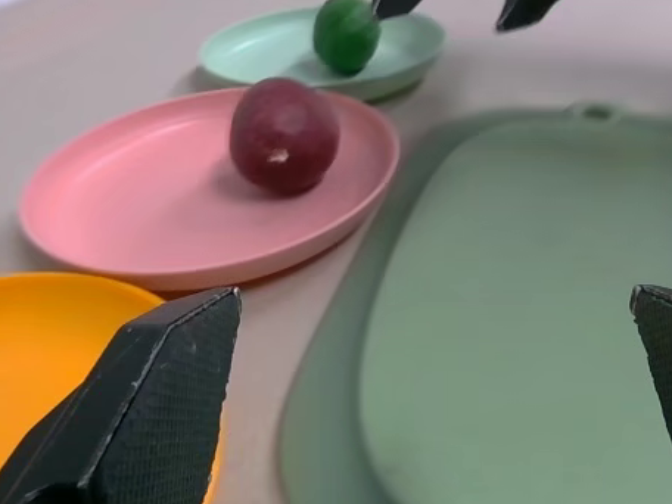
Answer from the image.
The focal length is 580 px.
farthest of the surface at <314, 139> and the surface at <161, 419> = The surface at <314, 139>
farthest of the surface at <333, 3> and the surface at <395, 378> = The surface at <333, 3>
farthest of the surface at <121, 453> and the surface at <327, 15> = The surface at <327, 15>
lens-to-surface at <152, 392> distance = 70 millimetres
